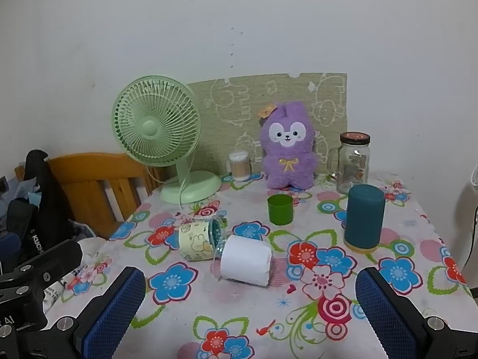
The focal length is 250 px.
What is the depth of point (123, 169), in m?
0.766
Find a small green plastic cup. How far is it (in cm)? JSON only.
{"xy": [280, 209], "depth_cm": 48.1}
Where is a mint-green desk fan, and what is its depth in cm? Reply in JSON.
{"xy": [157, 130], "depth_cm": 49.6}
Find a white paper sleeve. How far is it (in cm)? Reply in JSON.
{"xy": [245, 260], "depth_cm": 33.9}
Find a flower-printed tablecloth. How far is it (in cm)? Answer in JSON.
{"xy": [253, 346], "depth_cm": 27.0}
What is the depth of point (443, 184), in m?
0.640
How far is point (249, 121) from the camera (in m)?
0.672
